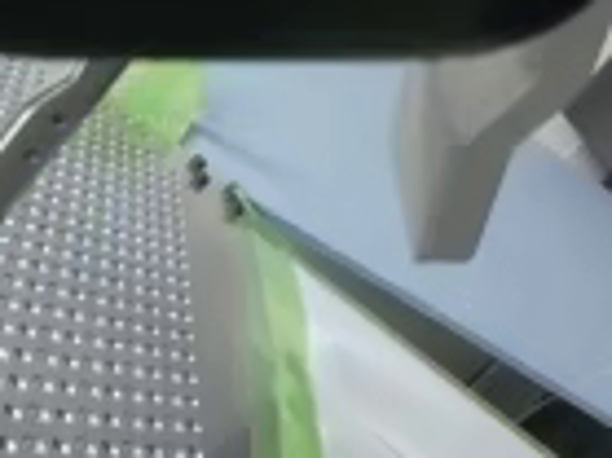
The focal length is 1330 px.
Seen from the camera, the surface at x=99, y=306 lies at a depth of 554 millimetres.
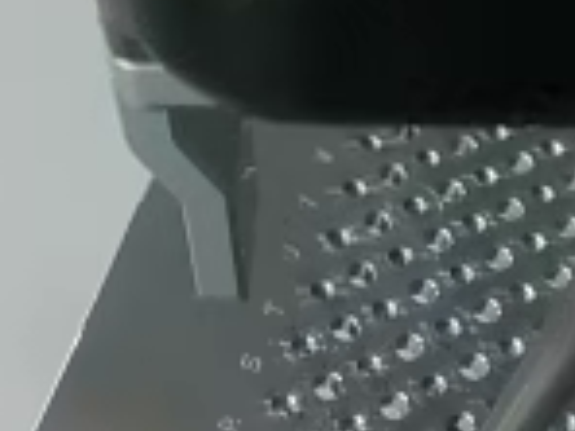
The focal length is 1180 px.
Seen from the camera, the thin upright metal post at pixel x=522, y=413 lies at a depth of 227 millimetres.
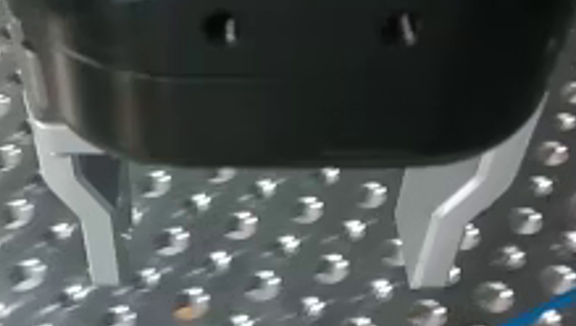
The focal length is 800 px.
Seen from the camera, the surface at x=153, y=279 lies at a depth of 211 millimetres.
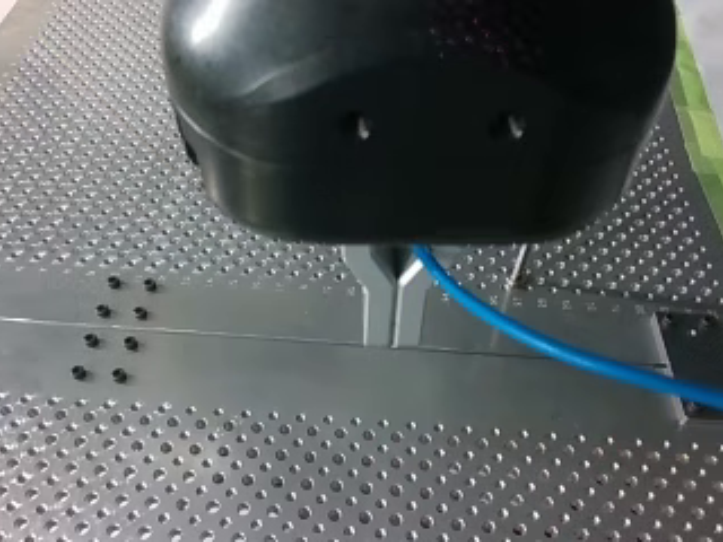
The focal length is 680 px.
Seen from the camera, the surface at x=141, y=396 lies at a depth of 498 millimetres.
